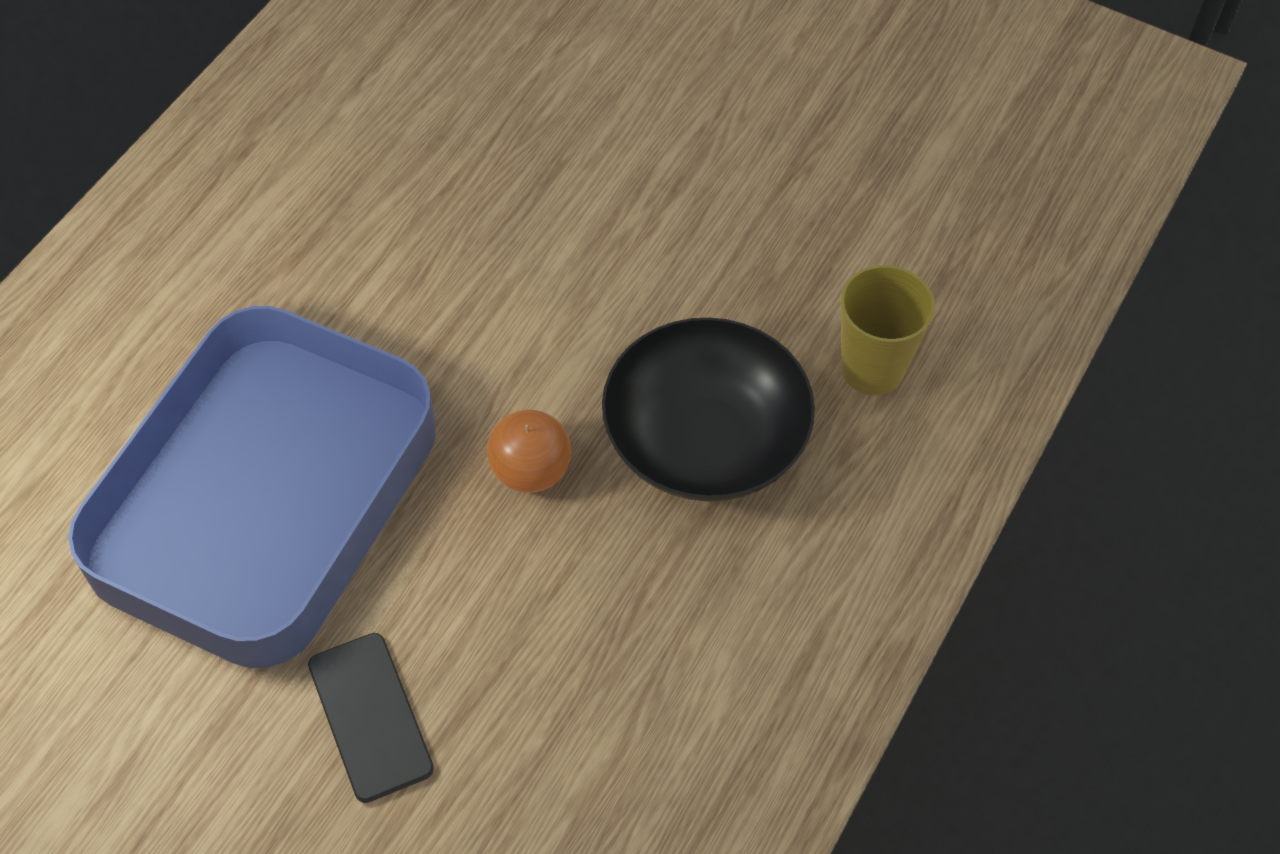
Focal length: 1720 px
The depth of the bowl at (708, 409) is 1.66 m.
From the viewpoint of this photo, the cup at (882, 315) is 1.66 m away.
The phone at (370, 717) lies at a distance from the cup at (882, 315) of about 0.62 m.
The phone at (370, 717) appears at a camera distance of 1.49 m.
